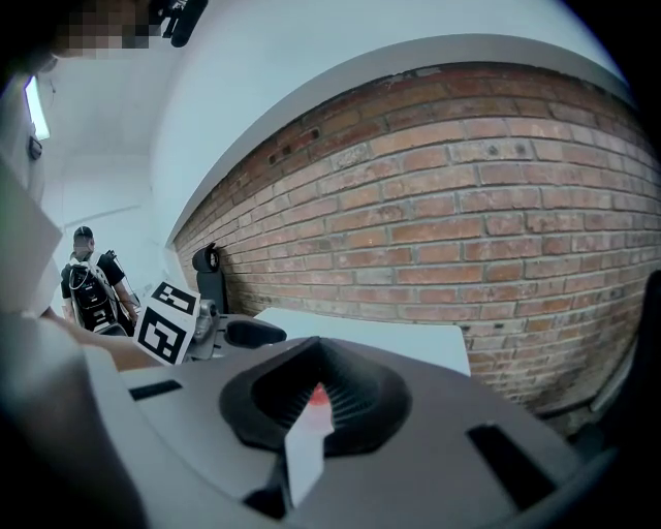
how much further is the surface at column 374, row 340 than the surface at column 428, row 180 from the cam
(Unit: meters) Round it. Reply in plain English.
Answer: Behind the surface at column 428, row 180, at a greater camera distance, sits the surface at column 374, row 340, by 0.11 meters.
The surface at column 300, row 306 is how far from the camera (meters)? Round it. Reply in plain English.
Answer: From where the picture was taken, the surface at column 300, row 306 is about 0.64 meters away.
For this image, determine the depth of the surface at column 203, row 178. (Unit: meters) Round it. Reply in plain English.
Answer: The distance from the camera to the surface at column 203, row 178 comes out to 0.51 meters.
